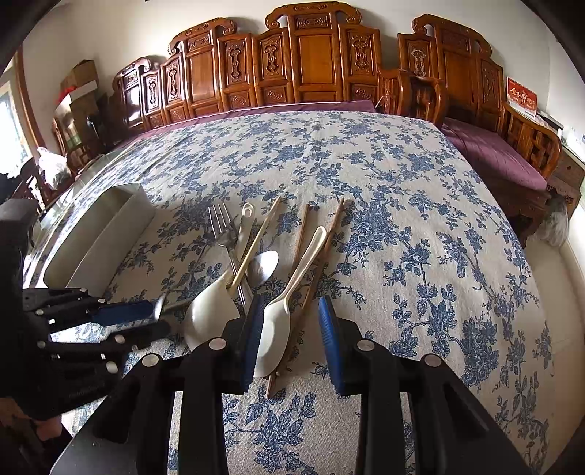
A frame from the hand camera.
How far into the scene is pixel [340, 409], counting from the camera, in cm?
approximately 12.5cm
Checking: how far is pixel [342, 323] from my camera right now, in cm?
approximately 9.5cm
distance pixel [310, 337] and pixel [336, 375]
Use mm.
approximately 98mm
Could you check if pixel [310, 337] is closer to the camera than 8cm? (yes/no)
no
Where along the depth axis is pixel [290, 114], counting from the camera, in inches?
approximately 21.3in
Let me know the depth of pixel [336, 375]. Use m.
approximately 0.070m
